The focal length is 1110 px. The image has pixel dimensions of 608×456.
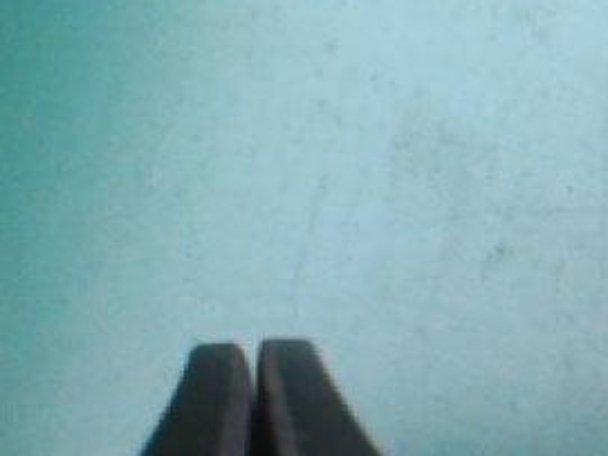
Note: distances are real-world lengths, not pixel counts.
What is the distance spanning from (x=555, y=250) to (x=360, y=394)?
79mm

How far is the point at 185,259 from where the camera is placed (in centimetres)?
29.8

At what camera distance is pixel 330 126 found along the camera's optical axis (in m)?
0.33

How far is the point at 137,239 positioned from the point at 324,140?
6.5cm

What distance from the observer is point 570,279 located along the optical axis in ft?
1.10

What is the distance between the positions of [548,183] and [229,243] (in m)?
0.10

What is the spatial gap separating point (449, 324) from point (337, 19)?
0.10 metres

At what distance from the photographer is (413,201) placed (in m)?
0.33

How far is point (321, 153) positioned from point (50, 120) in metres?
0.08

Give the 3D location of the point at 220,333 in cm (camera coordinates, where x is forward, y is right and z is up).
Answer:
(29.4, -2.2, -2.8)

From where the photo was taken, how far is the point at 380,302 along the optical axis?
12.32 inches

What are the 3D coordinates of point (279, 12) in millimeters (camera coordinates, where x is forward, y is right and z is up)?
(336, -7, 66)

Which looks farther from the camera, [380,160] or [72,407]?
[380,160]

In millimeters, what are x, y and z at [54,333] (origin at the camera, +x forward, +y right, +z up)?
(280, -63, -27)

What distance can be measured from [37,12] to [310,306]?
0.373 ft

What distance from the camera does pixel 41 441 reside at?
270 mm

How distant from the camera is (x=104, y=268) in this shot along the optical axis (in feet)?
0.95

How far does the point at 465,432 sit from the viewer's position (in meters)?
0.31

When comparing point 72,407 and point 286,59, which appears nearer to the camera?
point 72,407

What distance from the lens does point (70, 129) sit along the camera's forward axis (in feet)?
0.98
